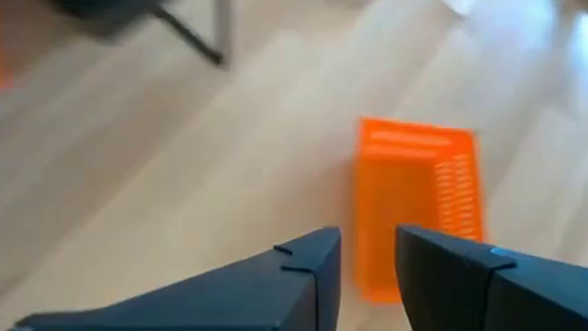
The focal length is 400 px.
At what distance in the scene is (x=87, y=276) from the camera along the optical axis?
32.6 cm

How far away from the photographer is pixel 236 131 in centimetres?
39.1

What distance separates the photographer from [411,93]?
0.451 metres

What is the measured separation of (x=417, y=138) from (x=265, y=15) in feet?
0.686

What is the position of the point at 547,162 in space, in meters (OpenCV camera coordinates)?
(0.307, -0.004, 0.464)

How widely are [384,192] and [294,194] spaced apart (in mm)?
92

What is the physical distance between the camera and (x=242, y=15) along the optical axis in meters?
0.434

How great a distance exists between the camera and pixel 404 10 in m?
0.486

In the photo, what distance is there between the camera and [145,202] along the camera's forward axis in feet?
1.156

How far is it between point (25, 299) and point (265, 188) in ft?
0.664

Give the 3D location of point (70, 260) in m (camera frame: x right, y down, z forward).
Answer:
(-0.174, 0.075, 0.326)

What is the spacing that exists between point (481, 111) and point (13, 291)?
485 mm

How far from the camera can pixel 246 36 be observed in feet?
1.401

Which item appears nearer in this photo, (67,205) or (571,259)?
(67,205)

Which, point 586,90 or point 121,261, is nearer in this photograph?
point 121,261

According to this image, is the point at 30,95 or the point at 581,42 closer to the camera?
the point at 30,95

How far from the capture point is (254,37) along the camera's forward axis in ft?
1.408

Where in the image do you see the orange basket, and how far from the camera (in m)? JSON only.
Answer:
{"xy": [416, 208], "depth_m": 0.403}
